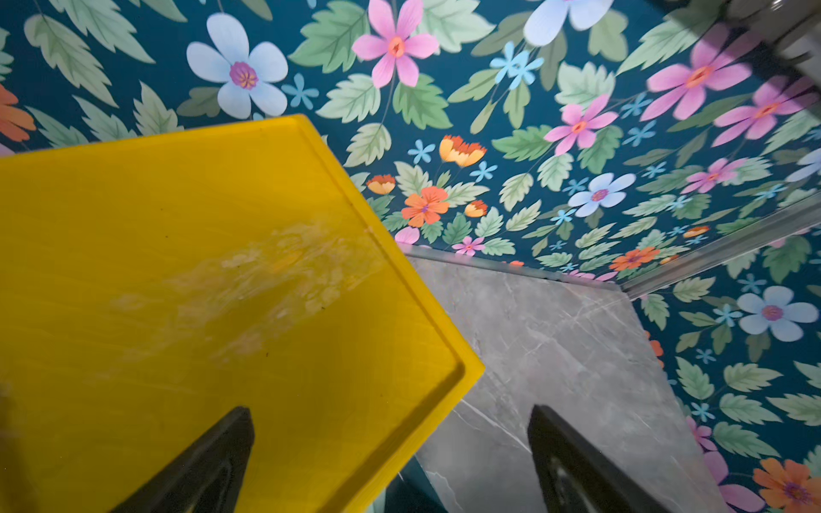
Pointing the fingers straight at the drawer at pixel (133,213) calls for a shift of 5 in left and 2 in up.
From where the picture was taken, the drawer at pixel (133,213) is about 6 in away.
